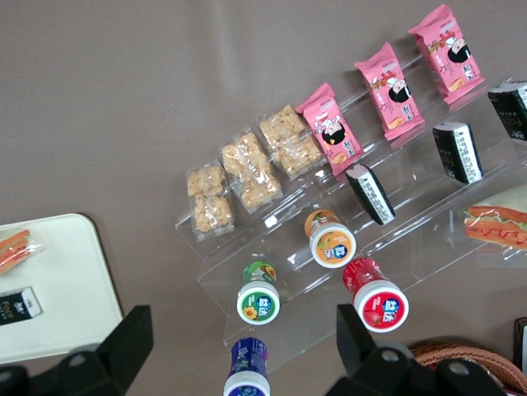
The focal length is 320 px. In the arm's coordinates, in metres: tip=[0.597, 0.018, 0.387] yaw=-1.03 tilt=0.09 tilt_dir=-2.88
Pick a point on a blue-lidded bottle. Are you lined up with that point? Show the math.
Blue-lidded bottle: at (245, 366)
Where the gripper would land: (267, 186)
Gap right in the image ≈ -0.026 m
Gap up in the image ≈ -0.195 m
Image right, in the arm's axes = (cos(yaw), sin(yaw)) = (cos(-1.03), sin(-1.03)) = (0.515, -0.857)
Image up, in the arm's axes = (-sin(yaw), cos(yaw)) = (0.857, 0.515)
Move = gap right × image right + gap up × image up = -0.026 × (0.515, -0.857) + (-0.195) × (0.857, 0.515) = (-0.181, -0.078) m
Goal = tip + move = (0.597, 0.018) + (-0.181, -0.078) = (0.416, -0.060) m
Length of the move = √((-0.181)² + (-0.078)²) = 0.197 m
Lined up (within 0.02 m)? 0.197 ≥ 0.02, so no
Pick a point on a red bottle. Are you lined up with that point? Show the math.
Red bottle: at (378, 299)
Where the gripper would land: (267, 186)
Gap right in the image ≈ 0.121 m
Gap up in the image ≈ -0.094 m
Image right, in the arm's axes = (cos(yaw), sin(yaw)) = (cos(-1.03), sin(-1.03)) = (0.515, -0.857)
Image up, in the arm's axes = (-sin(yaw), cos(yaw)) = (0.857, 0.515)
Move = gap right × image right + gap up × image up = 0.121 × (0.515, -0.857) + (-0.094) × (0.857, 0.515) = (-0.018, -0.152) m
Goal = tip + move = (0.597, 0.018) + (-0.018, -0.152) = (0.579, -0.134) m
Length of the move = √((-0.018)² + (-0.152)²) = 0.153 m
Lined up (within 0.02 m)? 0.153 ≥ 0.02, so no
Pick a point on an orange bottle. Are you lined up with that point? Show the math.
Orange bottle: at (331, 241)
Where the gripper would land: (267, 186)
Gap right in the image ≈ 0.080 m
Gap up in the image ≈ -0.049 m
Image right, in the arm's axes = (cos(yaw), sin(yaw)) = (cos(-1.03), sin(-1.03)) = (0.515, -0.857)
Image up, in the arm's axes = (-sin(yaw), cos(yaw)) = (0.857, 0.515)
Move = gap right × image right + gap up × image up = 0.080 × (0.515, -0.857) + (-0.049) × (0.857, 0.515) = (-0.001, -0.094) m
Goal = tip + move = (0.597, 0.018) + (-0.001, -0.094) = (0.596, -0.076) m
Length of the move = √((-0.001)² + (-0.094)²) = 0.094 m
Lined up (within 0.02 m)? 0.094 ≥ 0.02, so no
